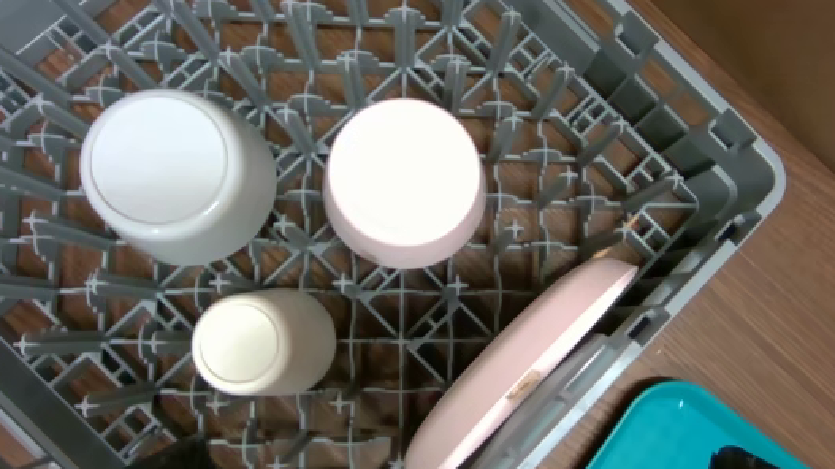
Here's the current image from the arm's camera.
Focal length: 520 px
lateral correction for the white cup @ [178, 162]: 0.175 m to the left.
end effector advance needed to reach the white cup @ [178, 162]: 0.244 m.
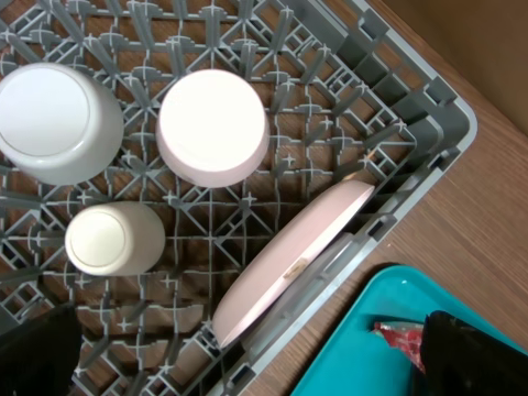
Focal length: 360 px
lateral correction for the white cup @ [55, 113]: 0.175 m to the left.
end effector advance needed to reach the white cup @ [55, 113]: 0.244 m.
